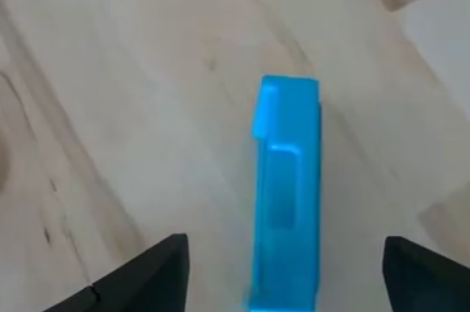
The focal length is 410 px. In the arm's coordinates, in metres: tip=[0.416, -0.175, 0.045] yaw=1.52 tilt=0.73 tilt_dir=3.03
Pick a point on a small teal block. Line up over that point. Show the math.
Small teal block: pixel (285, 199)
Going straight down, the gripper lands at: (287, 261)
Gap right in the image ≈ -0.002 m
Gap up in the image ≈ 0.013 m
Image right, in the arm's axes = (cos(yaw), sin(yaw)) = (cos(1.52), sin(1.52)) = (0.051, 0.999)
Image up, in the arm's axes = (-sin(yaw), cos(yaw)) = (-0.999, 0.051)
Move = gap right * image right + gap up * image up = -0.002 * (0.051, 0.999) + 0.013 * (-0.999, 0.051) = (-0.013, -0.001) m
Goal = tip + move = (0.416, -0.175) + (-0.013, -0.001) = (0.403, -0.176) m
Length of the move = sqrt((-0.013)^2 + (-0.001)^2) = 0.013 m
Lined up before the move (within 0.02 m)? 0.013 < 0.02, so yes
